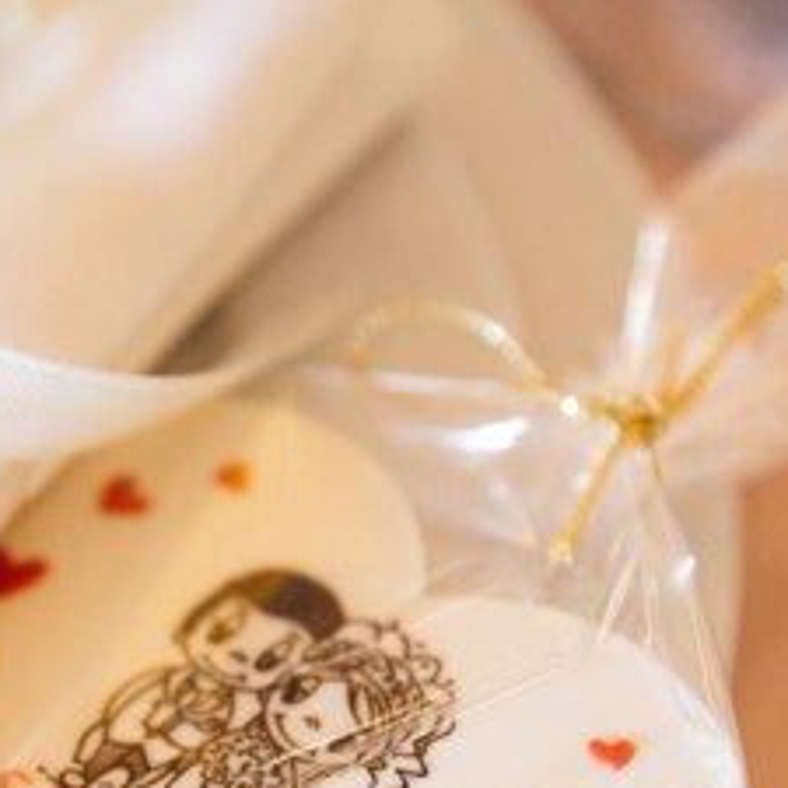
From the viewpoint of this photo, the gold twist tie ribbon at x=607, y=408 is 330 millimeters away.
